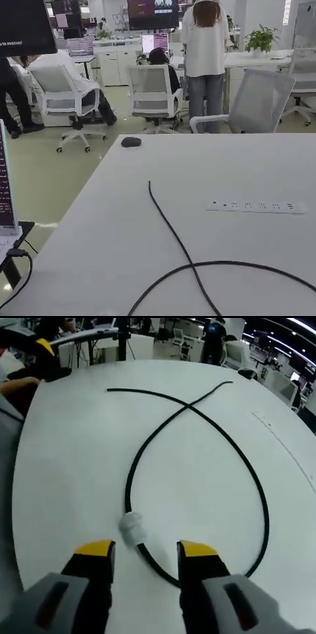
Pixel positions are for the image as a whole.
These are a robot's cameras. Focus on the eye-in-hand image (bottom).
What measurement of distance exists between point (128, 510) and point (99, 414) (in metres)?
0.195

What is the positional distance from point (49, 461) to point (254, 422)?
462 mm

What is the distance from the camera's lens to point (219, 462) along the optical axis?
22.5 cm

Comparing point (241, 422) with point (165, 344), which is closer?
point (241, 422)

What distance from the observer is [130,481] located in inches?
6.95

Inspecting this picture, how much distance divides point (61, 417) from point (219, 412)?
0.343 meters

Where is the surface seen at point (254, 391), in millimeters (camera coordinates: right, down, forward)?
(456, -388, 534)

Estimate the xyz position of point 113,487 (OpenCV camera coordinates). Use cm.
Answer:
(-5.3, 1.4, 17.7)

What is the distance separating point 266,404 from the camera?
0.474 m

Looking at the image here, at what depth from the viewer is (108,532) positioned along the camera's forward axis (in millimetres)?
146

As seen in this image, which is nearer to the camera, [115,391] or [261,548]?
[261,548]

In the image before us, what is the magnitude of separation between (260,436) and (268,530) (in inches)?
9.26

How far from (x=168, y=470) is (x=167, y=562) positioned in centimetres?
11.4

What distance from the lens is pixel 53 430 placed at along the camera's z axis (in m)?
0.219

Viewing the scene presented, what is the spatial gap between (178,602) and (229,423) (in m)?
0.331

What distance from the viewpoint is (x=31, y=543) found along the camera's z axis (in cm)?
11.7

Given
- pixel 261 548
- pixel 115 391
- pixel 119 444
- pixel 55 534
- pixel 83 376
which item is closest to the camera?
pixel 55 534

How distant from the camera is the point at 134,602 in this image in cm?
10.9

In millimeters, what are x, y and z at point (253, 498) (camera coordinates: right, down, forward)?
(143, 33, 197)

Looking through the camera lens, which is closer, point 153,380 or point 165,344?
point 153,380

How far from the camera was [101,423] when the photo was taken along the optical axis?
9.49 inches

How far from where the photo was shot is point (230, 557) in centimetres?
14.6

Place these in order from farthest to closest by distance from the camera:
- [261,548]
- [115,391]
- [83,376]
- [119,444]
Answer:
[83,376] > [115,391] > [119,444] > [261,548]
